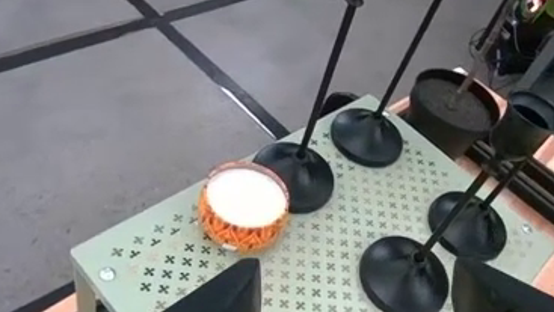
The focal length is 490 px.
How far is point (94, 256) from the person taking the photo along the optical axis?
33.7cm

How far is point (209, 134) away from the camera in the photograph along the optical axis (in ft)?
6.221

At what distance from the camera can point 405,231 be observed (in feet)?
1.312

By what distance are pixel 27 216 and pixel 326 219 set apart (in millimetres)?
1344

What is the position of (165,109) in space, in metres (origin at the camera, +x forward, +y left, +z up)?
(1.947, 0.425, 0.176)

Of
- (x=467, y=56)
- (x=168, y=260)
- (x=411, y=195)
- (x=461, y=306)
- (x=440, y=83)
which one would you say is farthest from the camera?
(x=467, y=56)

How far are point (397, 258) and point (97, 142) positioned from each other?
1.564m

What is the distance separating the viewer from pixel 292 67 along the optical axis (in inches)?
92.03

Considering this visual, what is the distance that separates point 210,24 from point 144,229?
2.205 metres

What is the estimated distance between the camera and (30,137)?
1710 mm

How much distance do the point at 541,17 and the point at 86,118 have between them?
7.171 feet

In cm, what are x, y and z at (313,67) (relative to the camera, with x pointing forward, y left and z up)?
(237.1, -17.8, 42.0)

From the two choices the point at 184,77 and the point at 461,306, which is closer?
the point at 461,306

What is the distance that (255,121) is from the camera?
2.015 m

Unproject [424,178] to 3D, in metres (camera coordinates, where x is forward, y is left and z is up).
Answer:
(0.446, -0.138, -0.021)

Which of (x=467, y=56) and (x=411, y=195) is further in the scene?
(x=467, y=56)

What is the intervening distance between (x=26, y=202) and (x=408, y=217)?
1.404 meters

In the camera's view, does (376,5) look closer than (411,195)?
No

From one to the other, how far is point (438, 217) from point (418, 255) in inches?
2.71

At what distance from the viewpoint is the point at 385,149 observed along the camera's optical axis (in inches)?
17.52

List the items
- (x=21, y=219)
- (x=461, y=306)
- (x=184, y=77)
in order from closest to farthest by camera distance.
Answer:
(x=461, y=306), (x=21, y=219), (x=184, y=77)

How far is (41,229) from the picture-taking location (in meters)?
1.460

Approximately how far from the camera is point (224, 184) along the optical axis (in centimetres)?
35.3
